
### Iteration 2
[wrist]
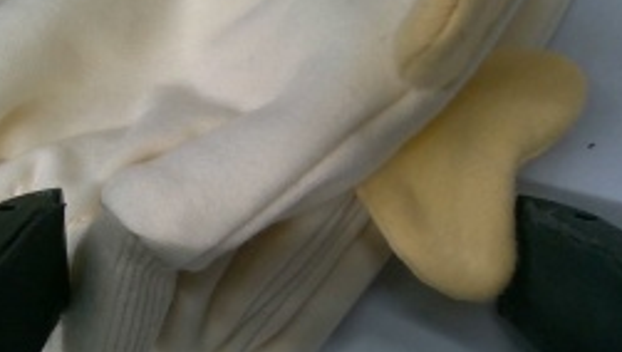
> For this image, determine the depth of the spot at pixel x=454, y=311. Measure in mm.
114
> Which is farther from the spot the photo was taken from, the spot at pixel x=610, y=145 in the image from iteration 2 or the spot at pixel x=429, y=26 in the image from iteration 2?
spot at pixel x=610, y=145 in the image from iteration 2

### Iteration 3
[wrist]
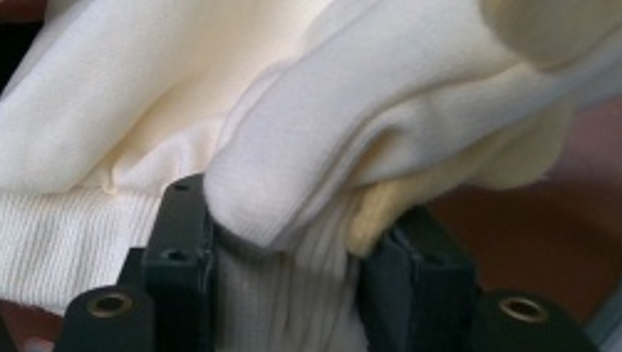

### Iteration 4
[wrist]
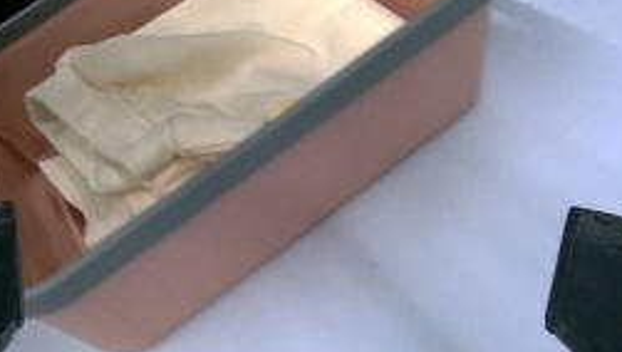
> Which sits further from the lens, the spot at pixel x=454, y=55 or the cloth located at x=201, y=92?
cloth located at x=201, y=92
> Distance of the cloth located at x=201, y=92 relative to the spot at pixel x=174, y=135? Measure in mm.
53
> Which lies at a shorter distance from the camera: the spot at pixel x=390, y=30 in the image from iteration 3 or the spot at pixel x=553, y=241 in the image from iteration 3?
spot at pixel x=390, y=30 in the image from iteration 3
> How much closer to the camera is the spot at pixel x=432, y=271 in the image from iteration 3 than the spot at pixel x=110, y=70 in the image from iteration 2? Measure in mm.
48
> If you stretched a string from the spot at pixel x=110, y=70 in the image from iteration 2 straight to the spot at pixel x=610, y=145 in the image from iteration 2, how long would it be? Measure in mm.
105
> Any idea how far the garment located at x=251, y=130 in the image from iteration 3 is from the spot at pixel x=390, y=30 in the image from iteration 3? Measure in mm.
24
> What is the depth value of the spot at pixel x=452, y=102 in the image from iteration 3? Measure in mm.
77
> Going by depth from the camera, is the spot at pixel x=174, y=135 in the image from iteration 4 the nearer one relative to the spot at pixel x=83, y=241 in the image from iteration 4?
Yes.
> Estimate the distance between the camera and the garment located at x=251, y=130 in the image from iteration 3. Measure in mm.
81
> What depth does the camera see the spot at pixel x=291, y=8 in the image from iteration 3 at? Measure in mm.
101
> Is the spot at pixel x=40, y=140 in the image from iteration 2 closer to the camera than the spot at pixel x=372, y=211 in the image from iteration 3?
No.
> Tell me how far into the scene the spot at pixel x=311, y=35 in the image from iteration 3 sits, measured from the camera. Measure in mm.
94
